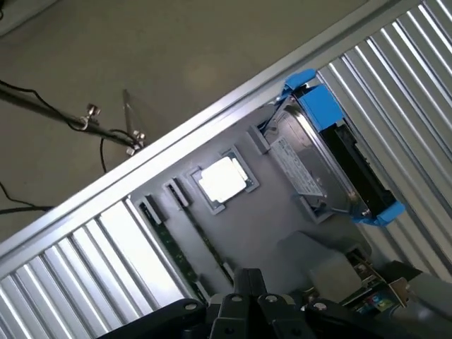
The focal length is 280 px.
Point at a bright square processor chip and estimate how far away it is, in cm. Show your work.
Position in the image: (224, 178)
Endpoints: (204, 192), (241, 167)
Apparent span = √((241 − 204)² + (192 − 167)²) = 45 px
Real span ≈ 5.1 cm
Depth = focal length × real span ÷ apparent span = 280 × 5.1 ÷ 45 = 31.7 cm
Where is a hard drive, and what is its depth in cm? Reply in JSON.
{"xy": [304, 166], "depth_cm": 23.2}
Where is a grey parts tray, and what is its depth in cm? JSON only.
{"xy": [263, 212], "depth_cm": 32.7}
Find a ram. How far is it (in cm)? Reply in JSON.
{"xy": [176, 249], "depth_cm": 31.7}
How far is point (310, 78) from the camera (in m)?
0.175
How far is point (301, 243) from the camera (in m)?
0.276
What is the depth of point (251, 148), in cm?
33.1
